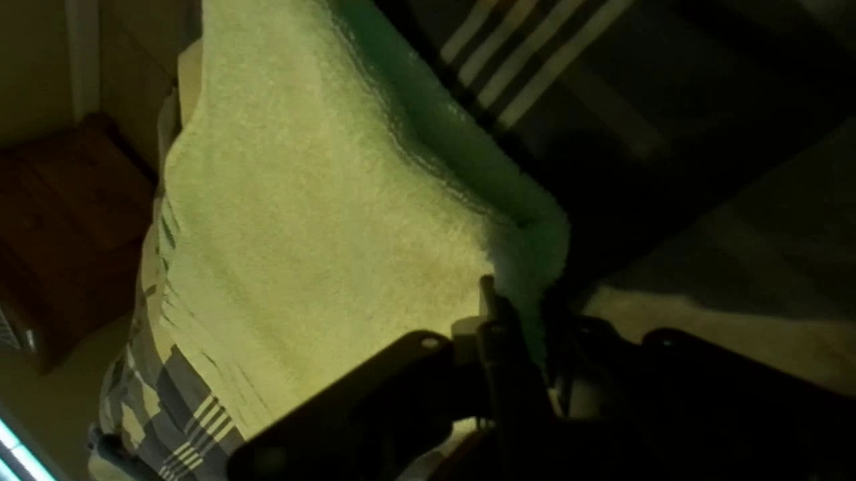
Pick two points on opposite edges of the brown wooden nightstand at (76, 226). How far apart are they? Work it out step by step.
Physical span ~ 83.8 cm
Endpoints: (76, 129), (76, 343)
Span in the image = 343 - 129 = 214 px
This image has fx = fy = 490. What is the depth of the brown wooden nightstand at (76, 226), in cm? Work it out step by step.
Distance from the camera = focal length * physical span / span in the image = 490 * 83.8 / 214 = 191.9 cm
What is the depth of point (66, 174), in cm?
186.8
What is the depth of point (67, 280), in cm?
169.9
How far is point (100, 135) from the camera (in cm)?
198.2
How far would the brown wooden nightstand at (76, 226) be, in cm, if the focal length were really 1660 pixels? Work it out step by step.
Distance from the camera = focal length * physical span / span in the image = 1660 * 83.8 / 214 = 650.0 cm
